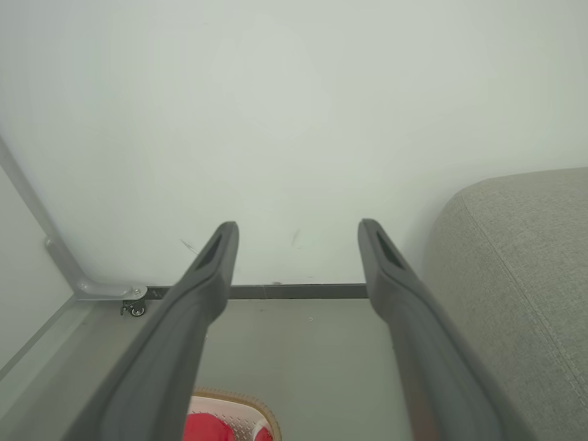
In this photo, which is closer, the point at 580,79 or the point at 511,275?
the point at 511,275

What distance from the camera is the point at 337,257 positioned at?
2.198 ft

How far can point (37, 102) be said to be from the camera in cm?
54.8

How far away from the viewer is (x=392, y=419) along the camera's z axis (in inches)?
20.13

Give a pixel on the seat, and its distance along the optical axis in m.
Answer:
(576, 276), 0.273 m

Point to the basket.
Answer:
[242, 404]

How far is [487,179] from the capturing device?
46.8 centimetres

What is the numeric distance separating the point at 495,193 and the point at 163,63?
534 mm

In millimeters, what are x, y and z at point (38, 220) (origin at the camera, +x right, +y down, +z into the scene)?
(-602, 1, 677)

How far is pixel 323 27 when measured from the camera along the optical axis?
429 mm

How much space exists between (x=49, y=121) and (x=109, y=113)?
0.466 ft

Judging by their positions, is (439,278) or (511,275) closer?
(511,275)

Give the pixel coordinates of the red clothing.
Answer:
[207, 427]

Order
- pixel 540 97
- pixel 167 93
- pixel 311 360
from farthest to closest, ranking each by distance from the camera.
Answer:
pixel 311 360, pixel 167 93, pixel 540 97

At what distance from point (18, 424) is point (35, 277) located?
30.3 cm

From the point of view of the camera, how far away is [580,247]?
29.2 cm

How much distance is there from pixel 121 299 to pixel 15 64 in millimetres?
548

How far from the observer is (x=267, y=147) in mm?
544

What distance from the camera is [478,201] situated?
0.418m

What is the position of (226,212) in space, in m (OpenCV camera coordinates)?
(-0.142, -0.016, 0.637)
